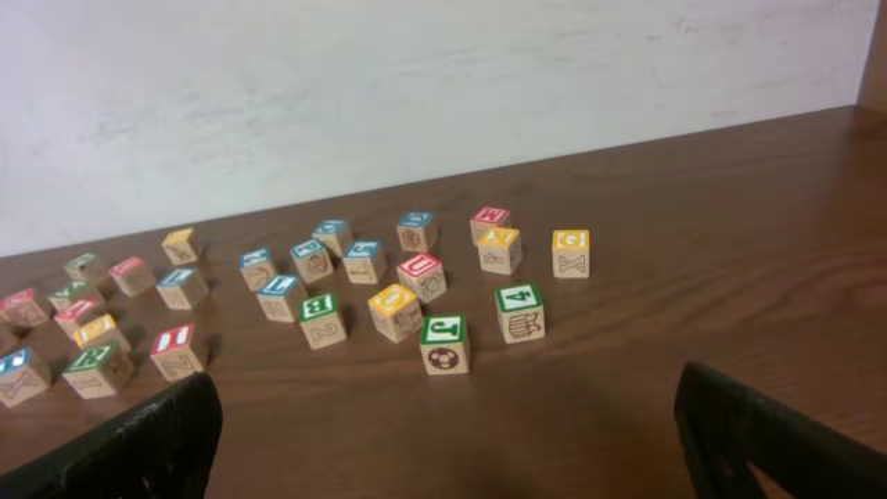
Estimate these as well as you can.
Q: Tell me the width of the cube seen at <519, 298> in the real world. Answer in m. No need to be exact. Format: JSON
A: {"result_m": 0.03}
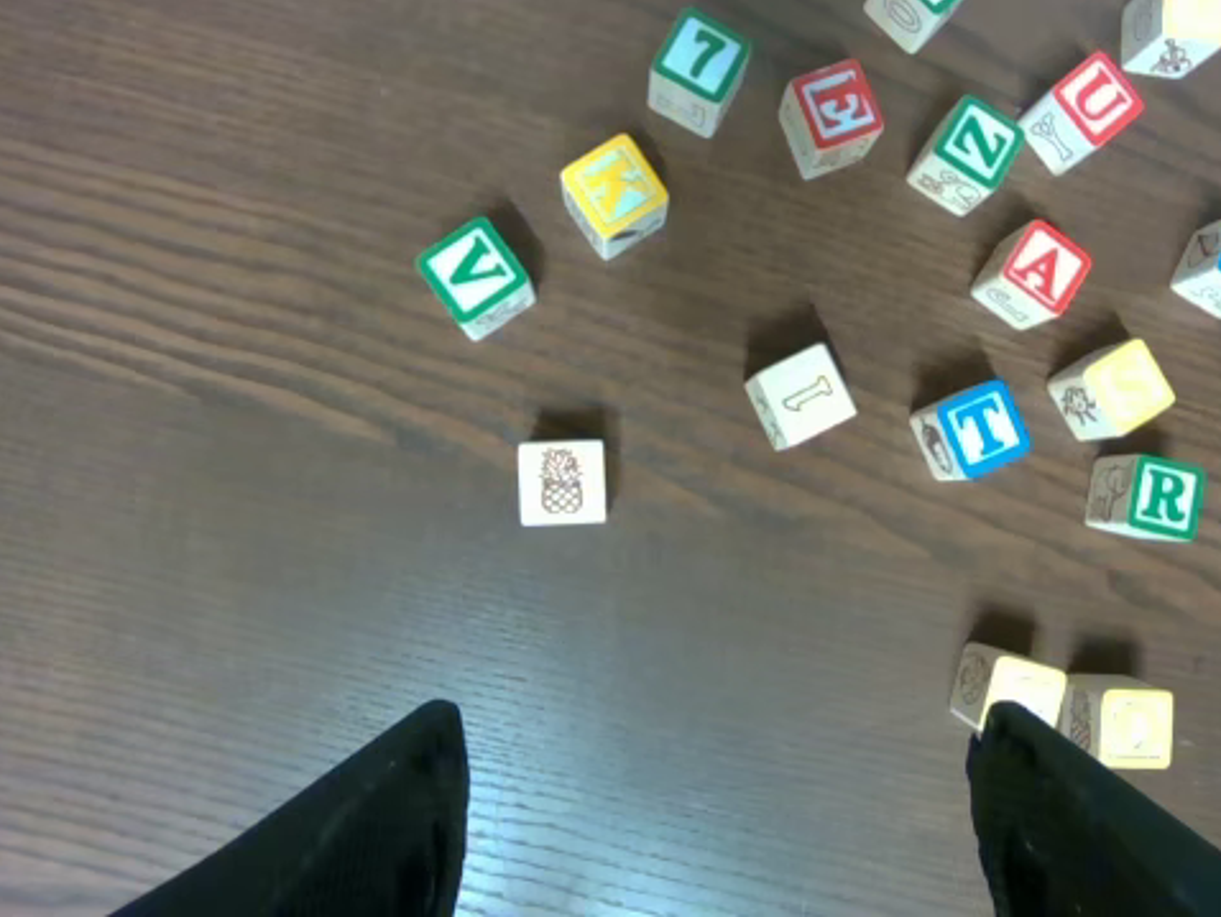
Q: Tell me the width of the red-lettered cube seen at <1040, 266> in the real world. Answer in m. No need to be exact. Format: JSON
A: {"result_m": 0.04}
